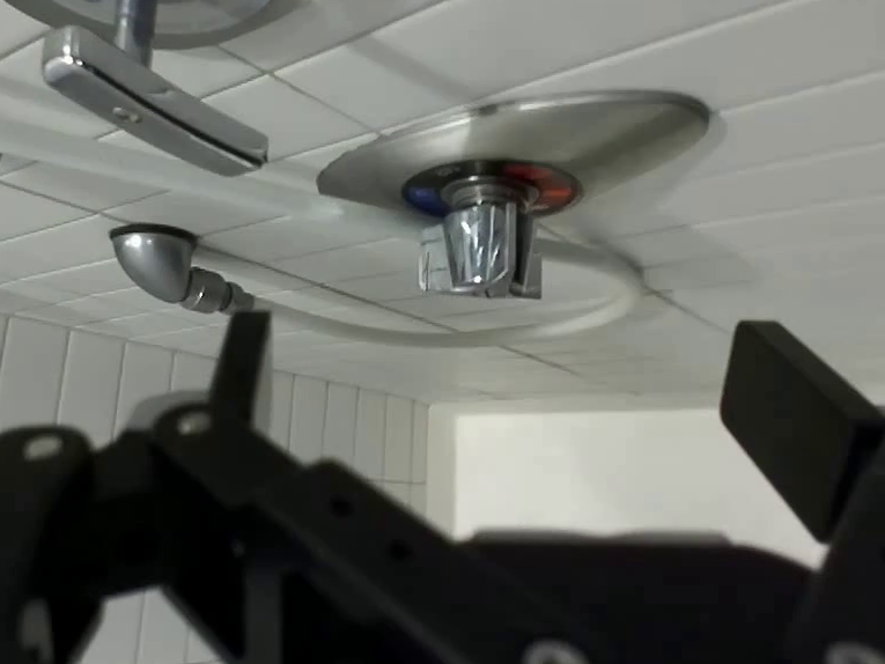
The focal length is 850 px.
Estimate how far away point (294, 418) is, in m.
1.250
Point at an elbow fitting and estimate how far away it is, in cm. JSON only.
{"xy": [153, 262], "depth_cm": 59.1}
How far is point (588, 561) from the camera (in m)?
0.094
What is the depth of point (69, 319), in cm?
91.4
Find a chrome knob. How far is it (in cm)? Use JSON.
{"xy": [481, 245], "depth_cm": 44.6}
